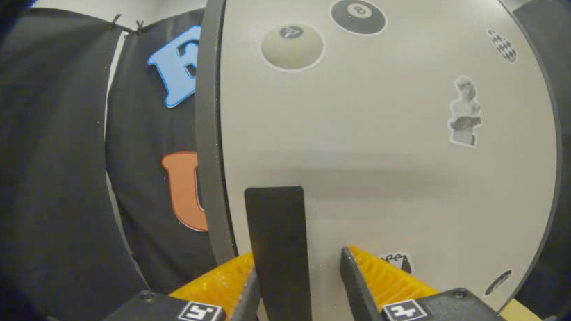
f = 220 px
What depth would a depth sensor at the camera report for the spot at pixel <407, 81>?
=> 0.141 m
Distance between the spot at pixel <471, 190> and the shoe cabinet door at <388, 186> please
=> 0.087 m
So how far away from us is the black upright handle at <277, 256> in this picture?
=> 0.117 m
Can you tell how far the shoe cabinet door at <388, 186> is from the camera?
=> 0.143 m
Depth estimate for the spot at pixel <471, 190>, please.
=> 0.140 m
How far is the spot at pixel <180, 72> from where the picture was taken?
=> 0.763 m
